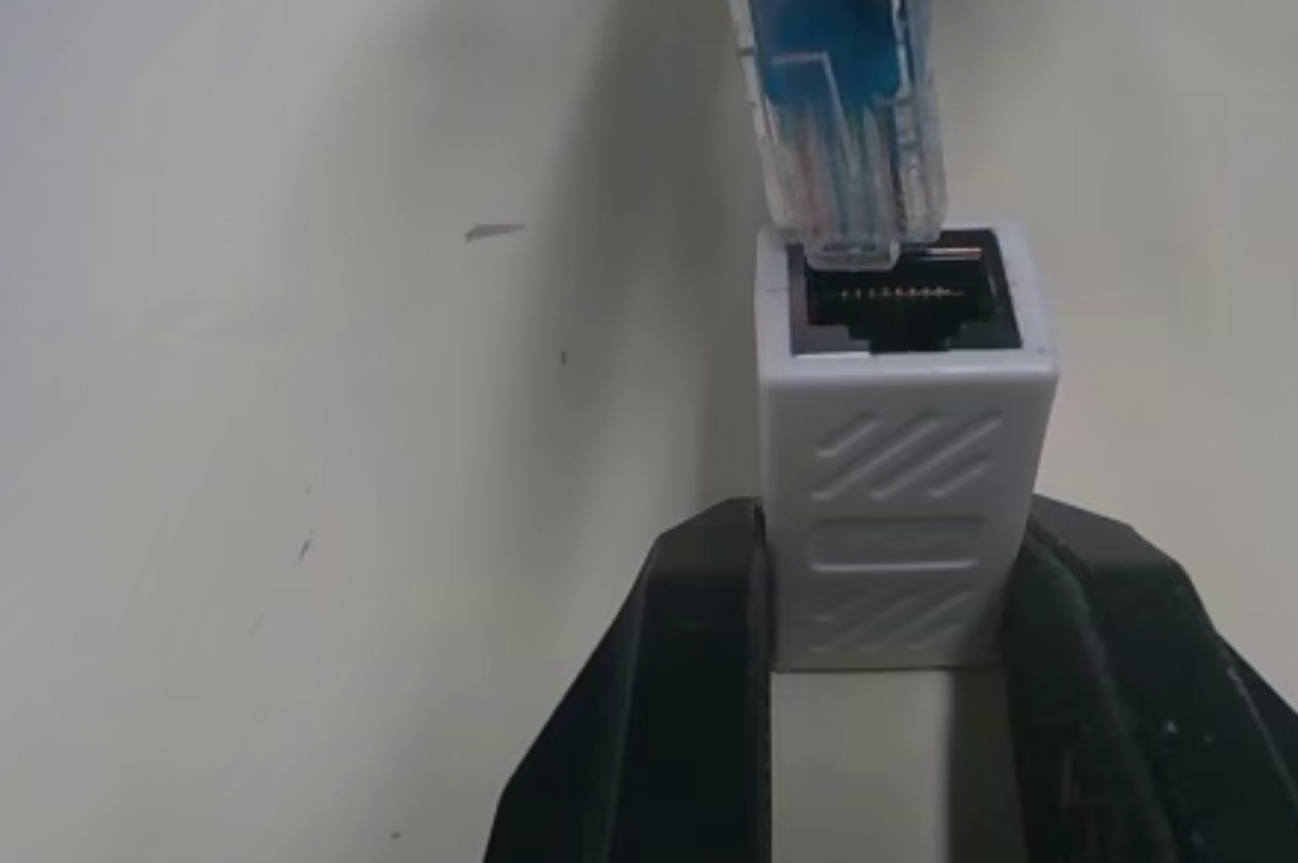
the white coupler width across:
1.9 cm
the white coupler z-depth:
8.2 cm
